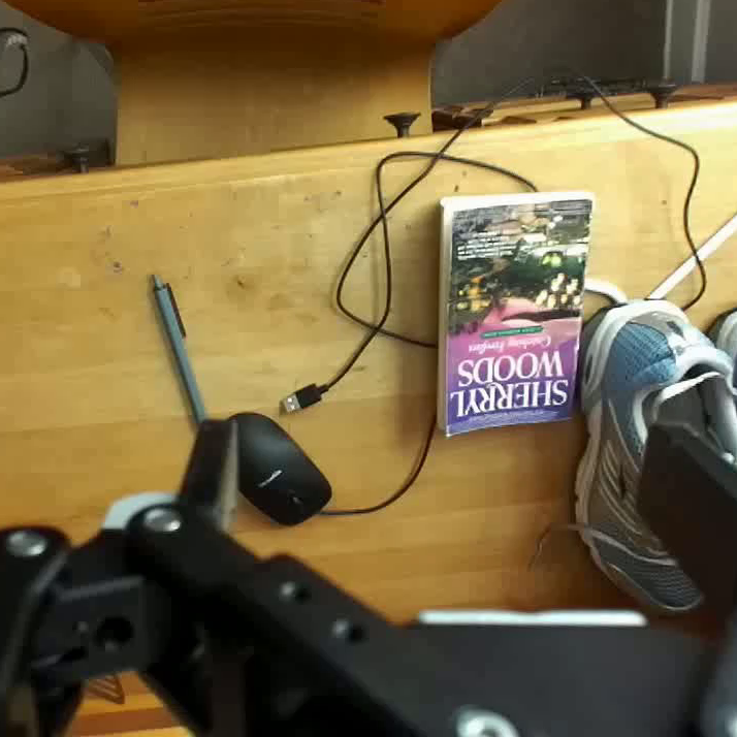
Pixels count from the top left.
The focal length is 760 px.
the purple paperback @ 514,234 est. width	0.10 m
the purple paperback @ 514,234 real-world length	0.17 m
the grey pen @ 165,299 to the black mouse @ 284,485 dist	0.17 m
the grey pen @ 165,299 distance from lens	0.55 m
